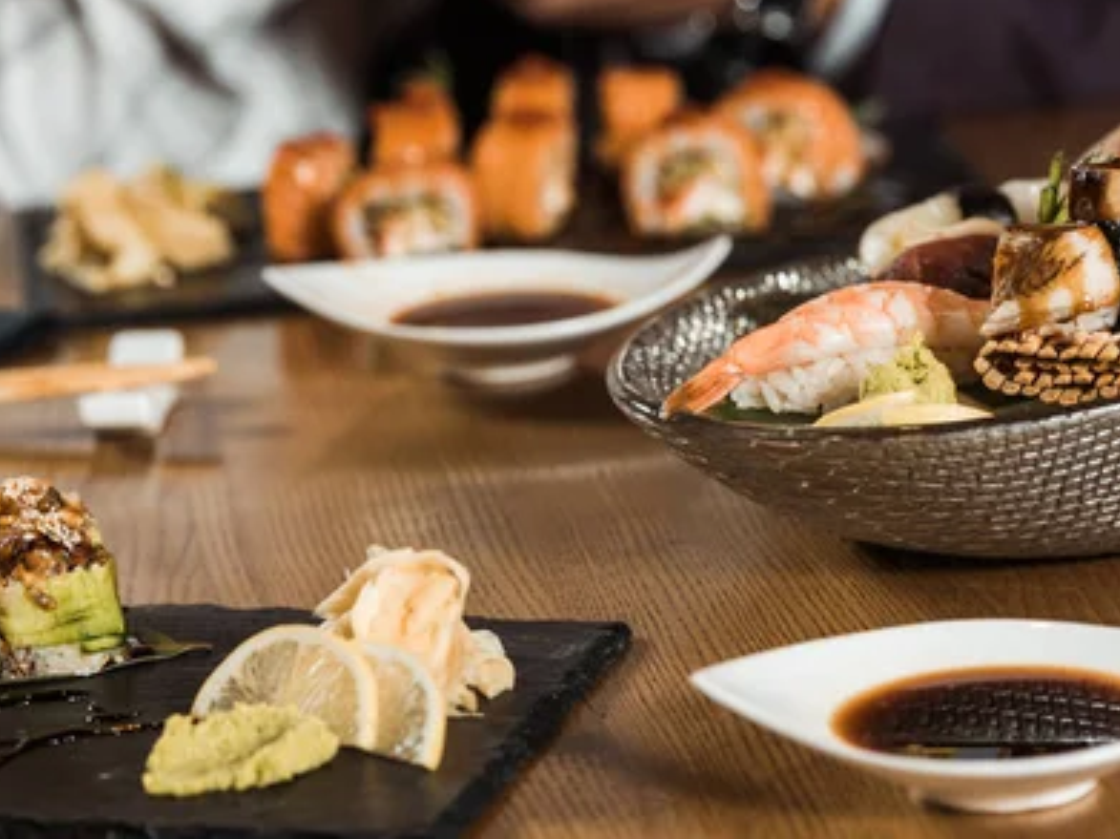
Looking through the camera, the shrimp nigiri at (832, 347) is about 81 cm away.
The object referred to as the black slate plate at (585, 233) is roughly 30 cm long.
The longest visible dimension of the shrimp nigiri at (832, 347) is 7 cm.
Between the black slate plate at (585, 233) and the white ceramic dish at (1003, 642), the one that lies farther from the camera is the black slate plate.
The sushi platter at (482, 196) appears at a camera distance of 119 cm.
